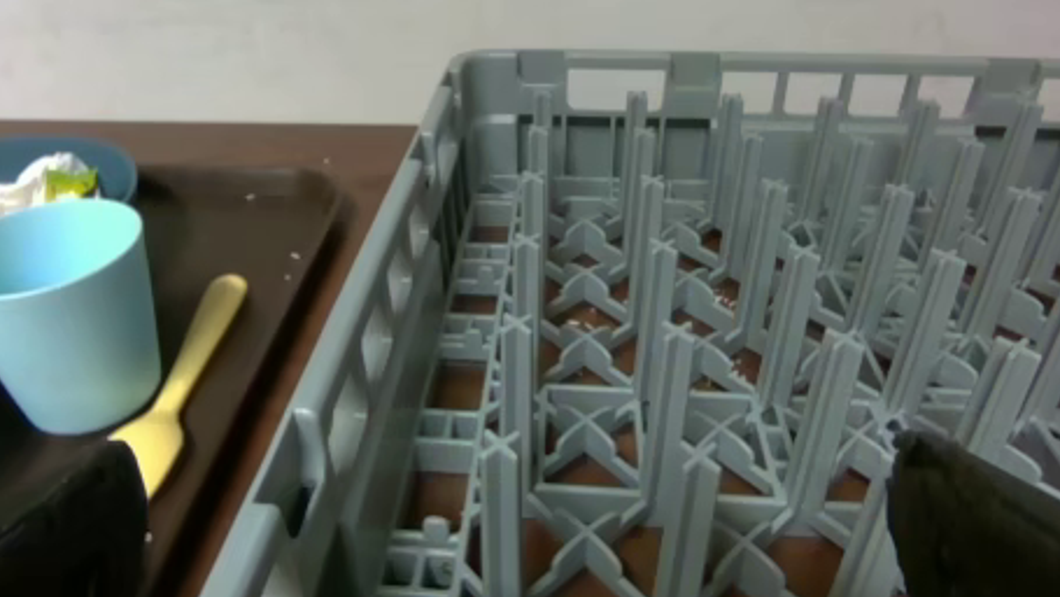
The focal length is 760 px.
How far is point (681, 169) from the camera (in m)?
0.500
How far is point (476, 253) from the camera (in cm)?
43.1
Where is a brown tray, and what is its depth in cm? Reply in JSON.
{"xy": [236, 220], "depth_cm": 49.1}
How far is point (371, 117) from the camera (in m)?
0.629
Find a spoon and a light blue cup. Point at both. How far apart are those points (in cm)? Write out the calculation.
Spoon: at (152, 432), depth ~ 32.0 cm
Light blue cup: at (75, 250), depth ~ 34.1 cm
Gap across the image ~ 8.9 cm
Depth gap = 34.1 - 32.0 = 2.1 cm
Total distance = sqrt(gap across the image**2 + depth gap**2) = sqrt(8.9**2 + 2.1**2) = 9.1 cm
